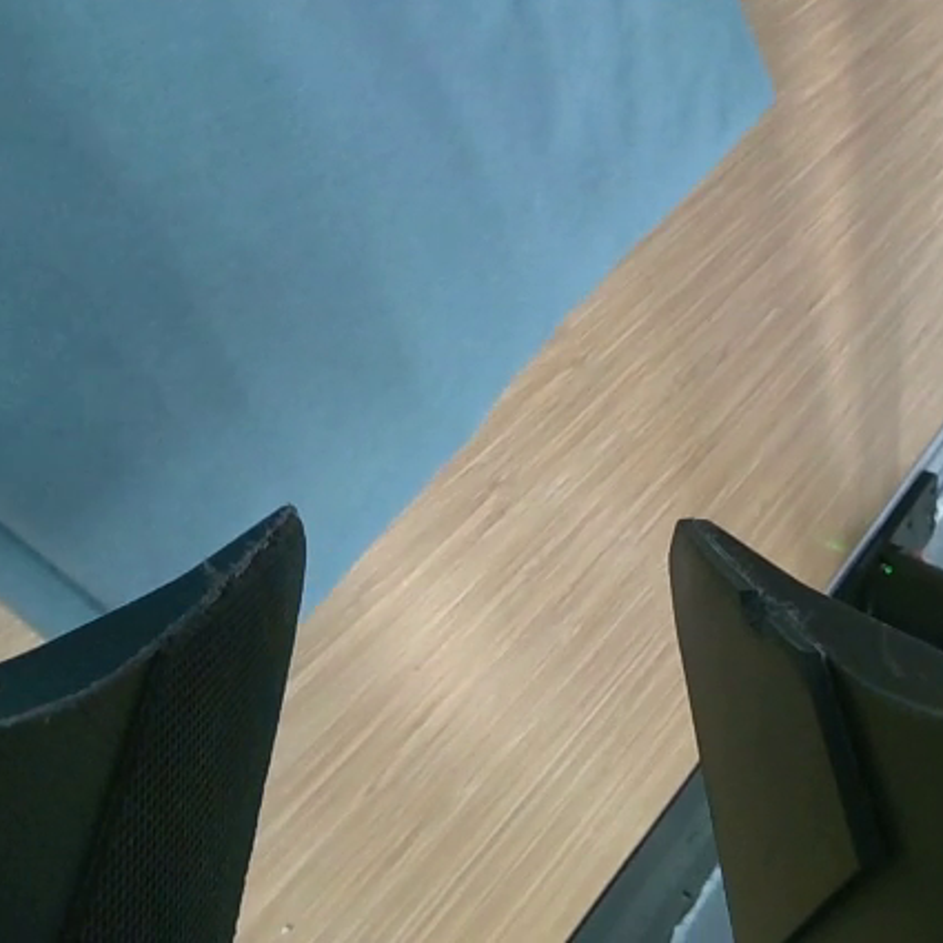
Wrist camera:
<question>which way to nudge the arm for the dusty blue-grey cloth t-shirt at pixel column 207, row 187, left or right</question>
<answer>left</answer>
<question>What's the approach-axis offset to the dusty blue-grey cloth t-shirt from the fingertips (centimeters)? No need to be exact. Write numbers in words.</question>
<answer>five centimetres</answer>
